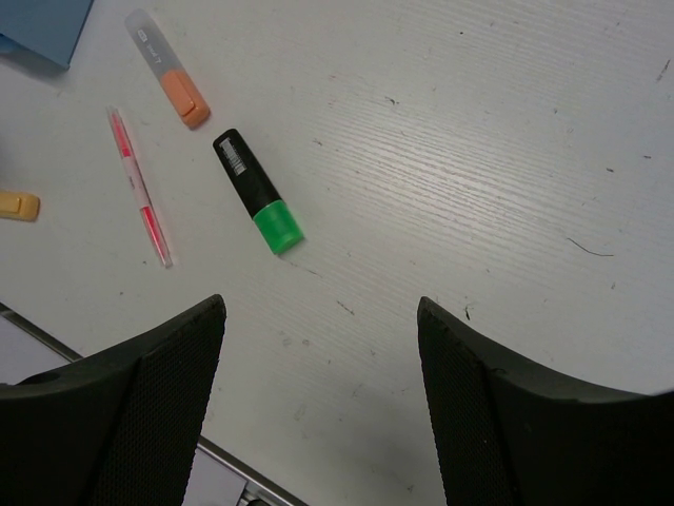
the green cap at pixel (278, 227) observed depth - 30cm
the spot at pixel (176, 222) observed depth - 34cm
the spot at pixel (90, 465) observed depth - 7cm
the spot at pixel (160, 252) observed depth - 34cm
